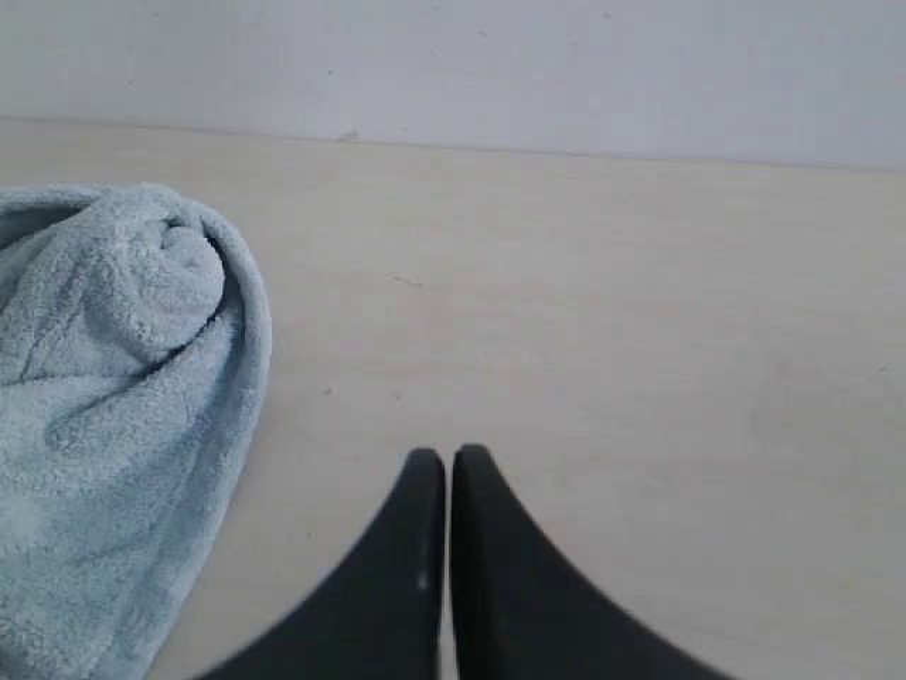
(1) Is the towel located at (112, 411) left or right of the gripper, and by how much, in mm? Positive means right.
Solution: -154
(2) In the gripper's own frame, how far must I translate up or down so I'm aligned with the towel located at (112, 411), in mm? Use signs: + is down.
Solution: 86
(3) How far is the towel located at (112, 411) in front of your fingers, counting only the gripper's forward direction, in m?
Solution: 0.189
